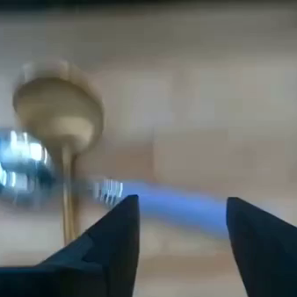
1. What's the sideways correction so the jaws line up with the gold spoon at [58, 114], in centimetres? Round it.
6 centimetres to the left.
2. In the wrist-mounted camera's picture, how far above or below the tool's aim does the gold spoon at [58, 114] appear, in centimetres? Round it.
3 centimetres up.
